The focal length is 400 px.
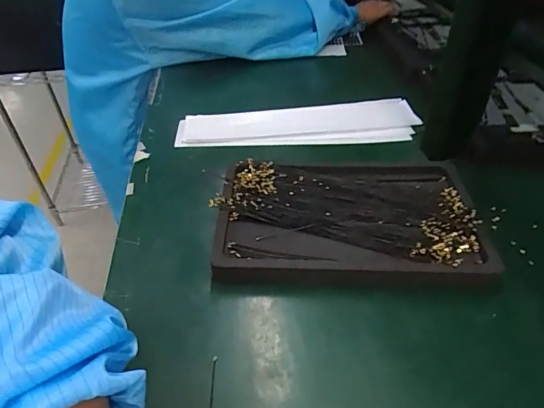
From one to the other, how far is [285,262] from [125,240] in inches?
6.36

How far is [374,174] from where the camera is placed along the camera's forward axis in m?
0.434

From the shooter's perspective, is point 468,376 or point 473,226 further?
point 473,226

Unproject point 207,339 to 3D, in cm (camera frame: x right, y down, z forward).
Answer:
(-5.0, 10.4, 31.2)

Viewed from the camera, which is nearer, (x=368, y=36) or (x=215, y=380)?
(x=215, y=380)

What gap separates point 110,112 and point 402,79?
522 millimetres

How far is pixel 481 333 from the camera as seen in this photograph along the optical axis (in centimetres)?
31.4

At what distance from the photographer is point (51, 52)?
3.522 feet

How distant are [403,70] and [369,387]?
21.37 inches

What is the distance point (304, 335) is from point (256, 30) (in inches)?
19.79

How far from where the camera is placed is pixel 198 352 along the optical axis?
304 millimetres

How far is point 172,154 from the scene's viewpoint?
1.666 feet

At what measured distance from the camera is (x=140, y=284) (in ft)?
1.169

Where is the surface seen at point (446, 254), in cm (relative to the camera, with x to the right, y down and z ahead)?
(15.3, 4.4, 35.4)

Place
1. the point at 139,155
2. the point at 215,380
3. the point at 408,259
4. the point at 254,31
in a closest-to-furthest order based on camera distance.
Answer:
the point at 215,380
the point at 408,259
the point at 139,155
the point at 254,31

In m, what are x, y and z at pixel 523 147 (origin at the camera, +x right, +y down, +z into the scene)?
(0.288, -0.065, 0.464)

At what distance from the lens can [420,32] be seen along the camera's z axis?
720 millimetres

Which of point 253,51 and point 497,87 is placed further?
point 253,51

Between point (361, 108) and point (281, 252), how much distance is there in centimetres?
28.3

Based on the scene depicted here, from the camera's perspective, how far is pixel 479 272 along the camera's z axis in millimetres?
335

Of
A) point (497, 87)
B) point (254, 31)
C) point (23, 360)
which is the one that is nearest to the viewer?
point (23, 360)

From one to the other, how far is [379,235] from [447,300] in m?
0.079

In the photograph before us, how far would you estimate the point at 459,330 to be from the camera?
0.314 m
